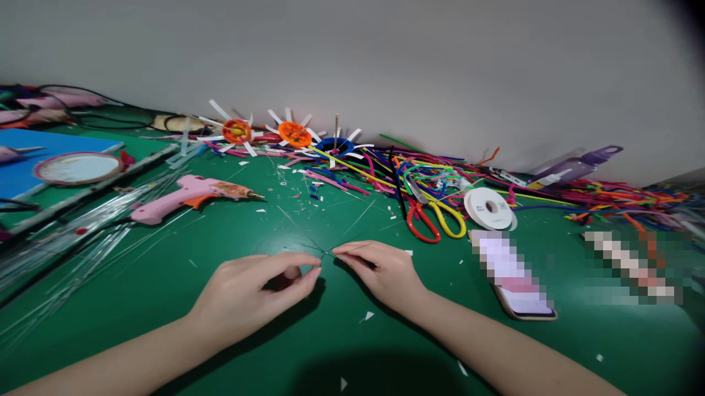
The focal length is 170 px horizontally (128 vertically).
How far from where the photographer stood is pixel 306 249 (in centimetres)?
25.0

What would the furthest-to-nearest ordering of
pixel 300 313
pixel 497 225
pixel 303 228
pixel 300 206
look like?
pixel 497 225 → pixel 300 206 → pixel 303 228 → pixel 300 313

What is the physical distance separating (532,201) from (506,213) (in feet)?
0.598

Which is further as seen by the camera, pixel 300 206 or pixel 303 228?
pixel 300 206

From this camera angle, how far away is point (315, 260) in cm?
17.1

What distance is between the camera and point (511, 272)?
336mm

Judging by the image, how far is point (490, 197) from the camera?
377 mm

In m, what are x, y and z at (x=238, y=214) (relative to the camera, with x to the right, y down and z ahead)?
(-0.189, 0.036, 0.270)

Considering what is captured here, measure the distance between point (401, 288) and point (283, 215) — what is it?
21.5cm

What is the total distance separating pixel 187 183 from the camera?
264mm

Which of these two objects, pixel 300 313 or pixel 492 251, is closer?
pixel 300 313

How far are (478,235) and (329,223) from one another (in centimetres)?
28.2

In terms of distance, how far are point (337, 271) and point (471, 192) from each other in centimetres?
33.3

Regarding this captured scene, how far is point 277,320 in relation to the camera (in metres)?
0.184

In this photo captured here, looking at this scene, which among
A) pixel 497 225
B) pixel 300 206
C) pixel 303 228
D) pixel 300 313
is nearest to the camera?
pixel 300 313

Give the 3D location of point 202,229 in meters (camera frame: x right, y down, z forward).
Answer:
(-0.222, 0.061, 0.245)

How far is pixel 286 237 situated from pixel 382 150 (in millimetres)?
357

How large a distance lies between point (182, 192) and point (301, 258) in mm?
244

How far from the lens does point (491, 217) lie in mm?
353

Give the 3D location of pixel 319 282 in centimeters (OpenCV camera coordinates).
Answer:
(-5.0, 14.6, 22.1)

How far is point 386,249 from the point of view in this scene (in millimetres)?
199

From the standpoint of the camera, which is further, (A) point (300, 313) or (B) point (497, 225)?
(B) point (497, 225)

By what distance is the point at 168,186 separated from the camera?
281 mm
